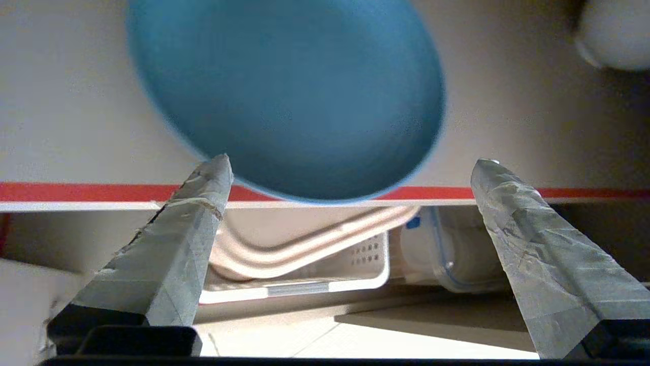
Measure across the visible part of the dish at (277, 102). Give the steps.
Actual span ≈ 18.2 cm
Edges: (152, 102), (445, 102)
Span in the image = 445 - 152 = 293 px
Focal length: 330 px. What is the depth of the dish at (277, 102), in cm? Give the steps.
Distance = focal length × actual span / span in the image = 330 × 18.2 / 293 = 20.5 cm
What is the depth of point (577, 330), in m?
0.07
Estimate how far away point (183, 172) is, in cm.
17.7
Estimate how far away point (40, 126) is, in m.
0.16
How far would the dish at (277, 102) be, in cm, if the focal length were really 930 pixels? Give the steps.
Distance = focal length × actual span / span in the image = 930 × 18.2 / 293 = 57.8 cm
